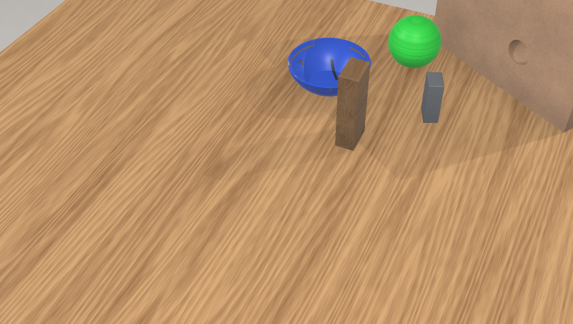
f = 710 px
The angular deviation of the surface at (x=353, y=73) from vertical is 90°.
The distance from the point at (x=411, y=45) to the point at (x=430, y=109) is 8.8 centimetres.
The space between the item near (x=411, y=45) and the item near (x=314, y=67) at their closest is 3.3 centimetres.
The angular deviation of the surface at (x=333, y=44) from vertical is 22°.
